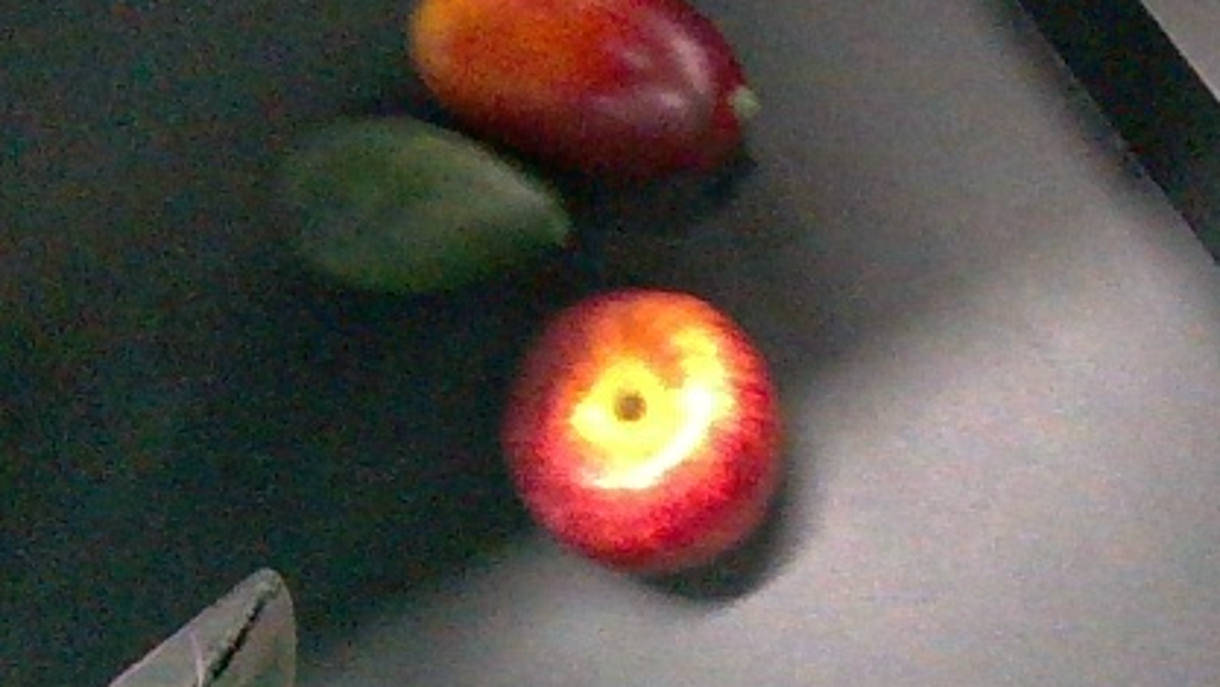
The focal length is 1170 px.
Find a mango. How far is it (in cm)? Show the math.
Location: (577, 65)
Edge pixels: (416, 73), (744, 73)
Apparent size = 744 - 416 = 328 px
Real size ~ 10.8 cm
Depth = focal length * real size / apparent size = 1170 * 10.8 / 328 = 38.5 cm
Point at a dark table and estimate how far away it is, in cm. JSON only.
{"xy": [1028, 521], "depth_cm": 33.4}
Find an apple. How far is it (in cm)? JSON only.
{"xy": [639, 428], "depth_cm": 30.9}
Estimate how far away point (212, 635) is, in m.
0.087
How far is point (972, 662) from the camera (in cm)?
32.5
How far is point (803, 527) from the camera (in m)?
0.343
